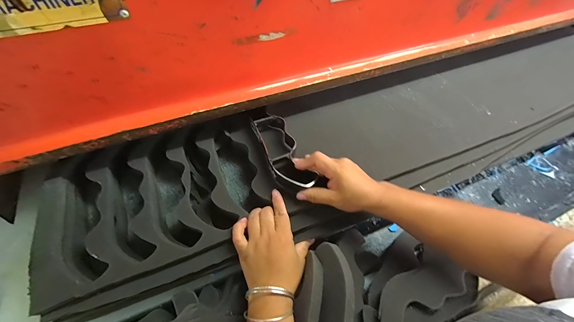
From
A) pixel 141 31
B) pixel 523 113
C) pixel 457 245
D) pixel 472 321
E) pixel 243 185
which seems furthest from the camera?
pixel 523 113

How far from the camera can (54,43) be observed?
266 mm

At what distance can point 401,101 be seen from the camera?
550 millimetres

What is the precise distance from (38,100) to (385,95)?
23.17 inches

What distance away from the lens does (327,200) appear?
1.223 ft

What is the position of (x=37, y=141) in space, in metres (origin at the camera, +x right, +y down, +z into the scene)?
(-0.340, -0.026, 0.337)

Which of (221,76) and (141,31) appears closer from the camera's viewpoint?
(141,31)

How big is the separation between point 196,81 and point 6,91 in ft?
0.690

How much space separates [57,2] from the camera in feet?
0.803

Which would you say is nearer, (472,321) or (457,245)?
(472,321)

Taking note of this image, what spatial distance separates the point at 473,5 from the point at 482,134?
0.264 metres

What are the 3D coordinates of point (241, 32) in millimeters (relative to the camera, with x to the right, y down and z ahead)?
(-63, -181, 348)

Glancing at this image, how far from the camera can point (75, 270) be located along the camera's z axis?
13.31 inches

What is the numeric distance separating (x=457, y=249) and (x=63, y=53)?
1.780 feet

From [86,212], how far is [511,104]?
884 mm

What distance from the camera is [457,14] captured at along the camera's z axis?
512mm

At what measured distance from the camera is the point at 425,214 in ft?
1.109

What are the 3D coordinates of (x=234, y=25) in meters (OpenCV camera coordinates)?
(-0.072, -0.185, 0.336)

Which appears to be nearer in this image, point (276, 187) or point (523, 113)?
point (276, 187)

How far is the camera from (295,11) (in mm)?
357

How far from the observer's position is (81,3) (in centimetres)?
25.2

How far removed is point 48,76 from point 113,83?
0.206 feet

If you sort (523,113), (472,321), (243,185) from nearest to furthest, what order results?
1. (472,321)
2. (243,185)
3. (523,113)
